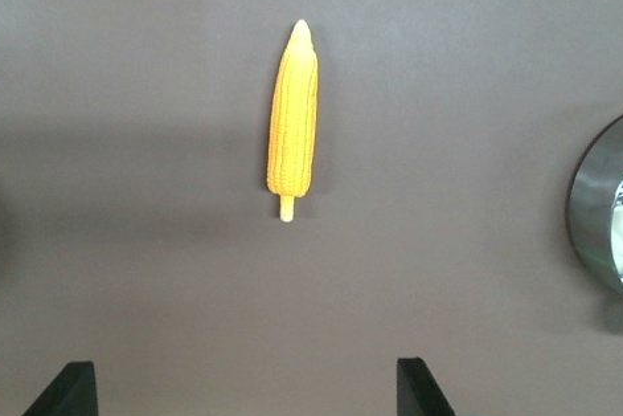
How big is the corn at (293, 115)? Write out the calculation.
Actual span ≈ 21.0 cm
Endpoints: (286, 221), (300, 20)
Span in the image = √((300 − 286)² + (221 − 20)²) = 201 px
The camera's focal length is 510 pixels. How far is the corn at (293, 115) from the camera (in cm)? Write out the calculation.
Distance from the camera = focal length × actual span / span in the image = 510 × 21.0 / 201 = 53.3 cm
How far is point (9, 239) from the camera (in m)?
0.59
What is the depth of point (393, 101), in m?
0.55
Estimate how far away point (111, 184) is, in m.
0.58
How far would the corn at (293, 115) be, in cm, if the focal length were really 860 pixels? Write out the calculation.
Distance from the camera = focal length × actual span / span in the image = 860 × 21.0 / 201 = 89.9 cm
